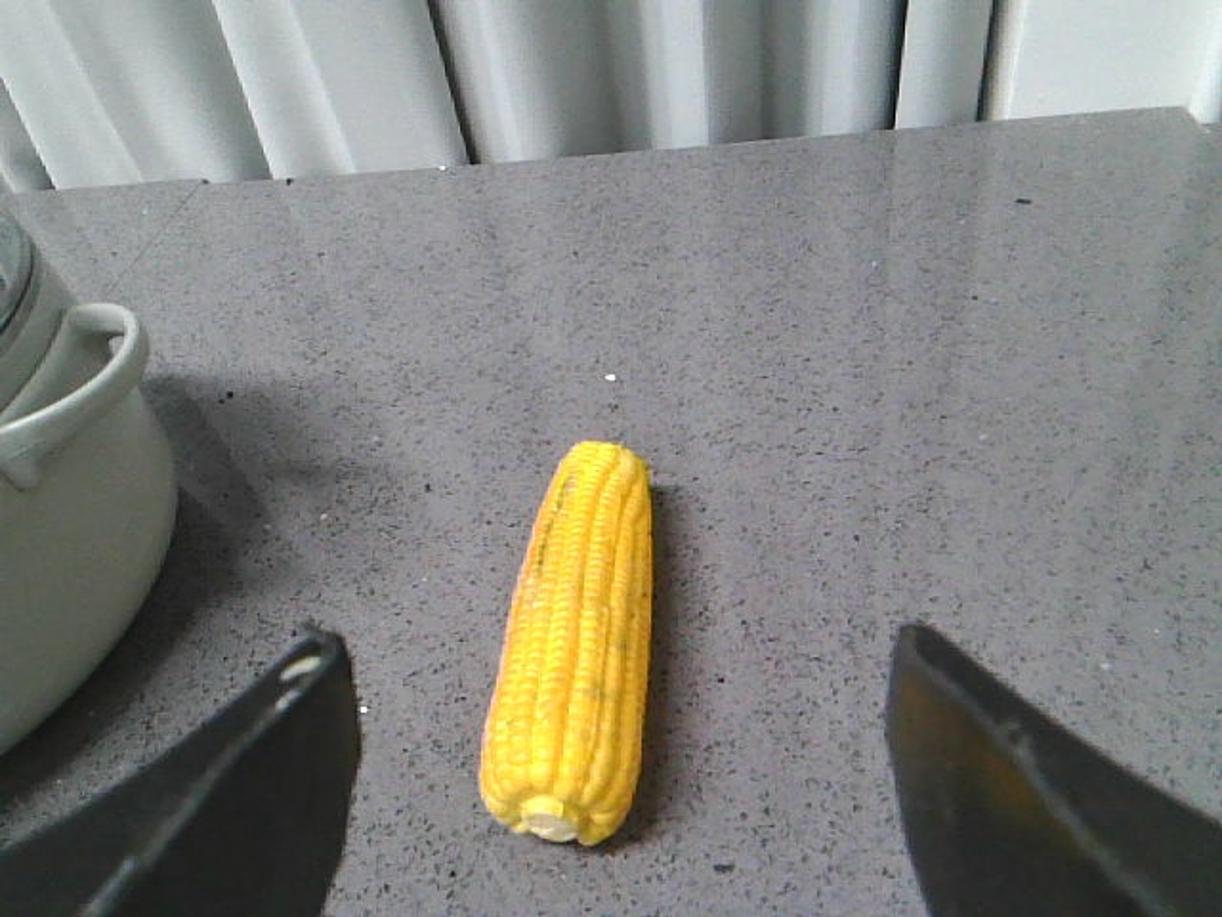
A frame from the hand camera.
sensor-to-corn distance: 0.302 meters.
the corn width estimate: 0.051 meters.
